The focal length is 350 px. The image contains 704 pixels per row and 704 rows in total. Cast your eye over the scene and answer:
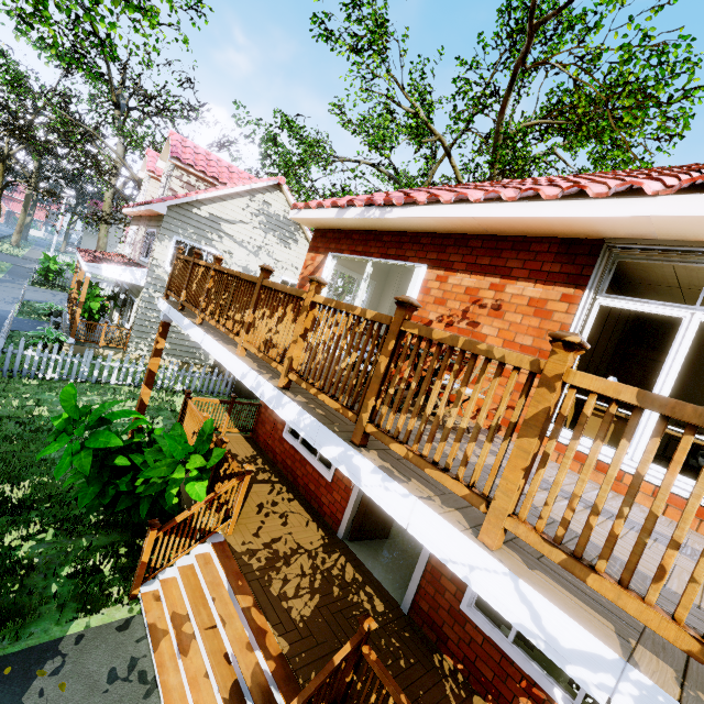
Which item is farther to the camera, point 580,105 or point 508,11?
point 508,11

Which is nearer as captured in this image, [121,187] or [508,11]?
[508,11]

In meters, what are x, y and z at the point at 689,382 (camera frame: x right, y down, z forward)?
(6.62, 0.59, 6.91)

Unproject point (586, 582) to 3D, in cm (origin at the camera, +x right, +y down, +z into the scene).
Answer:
(96, 94, 144)

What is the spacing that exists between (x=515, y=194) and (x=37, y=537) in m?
8.54

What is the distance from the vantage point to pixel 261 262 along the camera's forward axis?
16703 millimetres

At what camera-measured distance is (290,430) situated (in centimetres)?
832

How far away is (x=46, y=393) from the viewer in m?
9.77

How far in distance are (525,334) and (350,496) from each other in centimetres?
410

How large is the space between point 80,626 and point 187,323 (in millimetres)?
4079

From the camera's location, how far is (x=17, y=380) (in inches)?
385

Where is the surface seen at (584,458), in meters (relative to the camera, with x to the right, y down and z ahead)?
(2.62, 1.20, 3.96)

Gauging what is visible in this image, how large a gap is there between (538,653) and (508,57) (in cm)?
2810

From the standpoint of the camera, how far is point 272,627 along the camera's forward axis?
14.0ft

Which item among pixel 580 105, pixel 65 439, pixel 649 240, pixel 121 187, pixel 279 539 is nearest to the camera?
pixel 649 240

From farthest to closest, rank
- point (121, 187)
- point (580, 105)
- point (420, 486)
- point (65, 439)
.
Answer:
point (121, 187), point (580, 105), point (65, 439), point (420, 486)

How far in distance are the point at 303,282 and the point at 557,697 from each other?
8.27 meters

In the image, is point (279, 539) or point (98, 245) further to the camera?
point (98, 245)

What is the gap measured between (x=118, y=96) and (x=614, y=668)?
5765cm

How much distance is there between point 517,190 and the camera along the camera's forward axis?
4750 mm

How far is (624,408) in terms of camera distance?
6867 mm

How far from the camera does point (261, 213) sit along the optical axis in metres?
16.0

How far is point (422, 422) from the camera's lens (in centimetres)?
217
